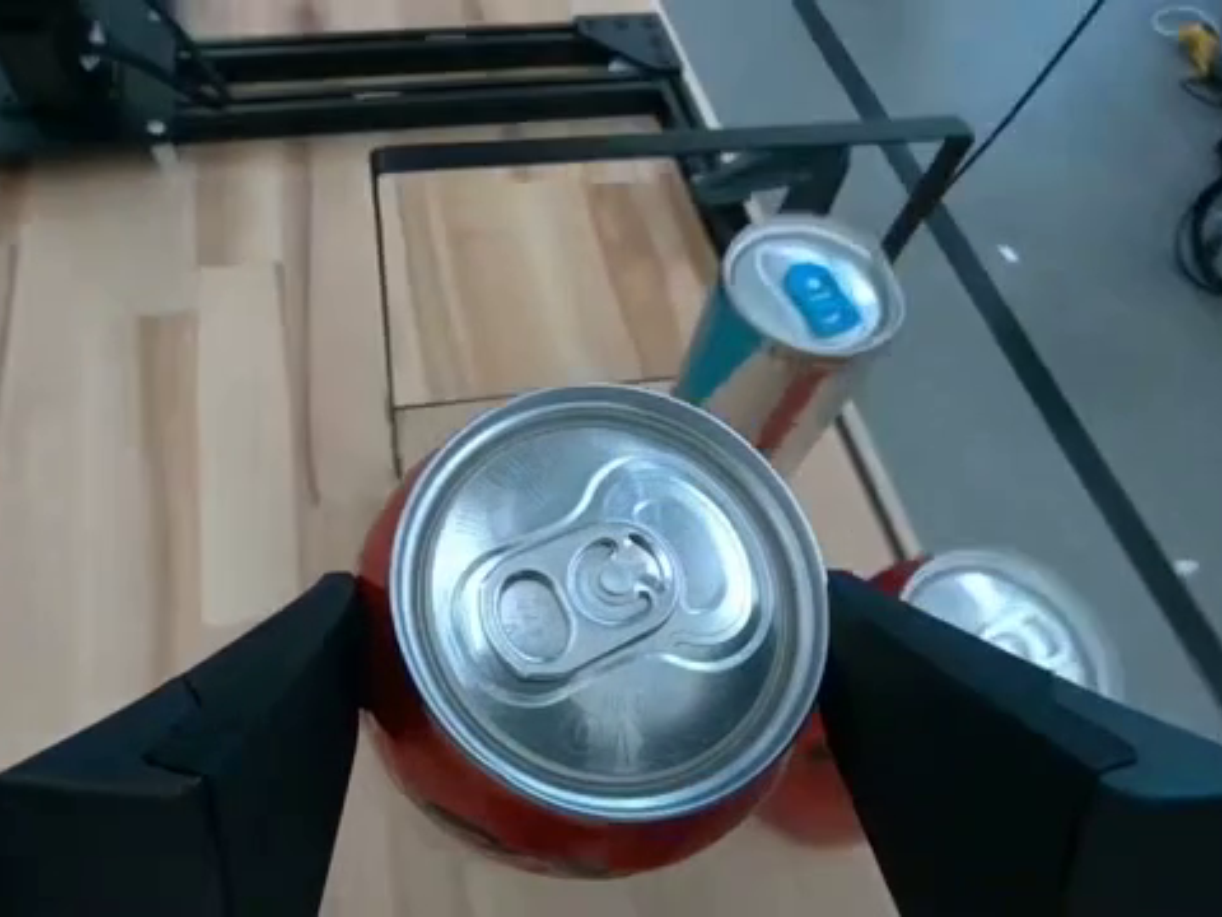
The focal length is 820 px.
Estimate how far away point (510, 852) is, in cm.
9.5
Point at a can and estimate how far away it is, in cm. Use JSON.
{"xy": [591, 571], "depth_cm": 9.8}
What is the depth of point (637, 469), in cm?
10.5
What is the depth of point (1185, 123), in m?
2.030
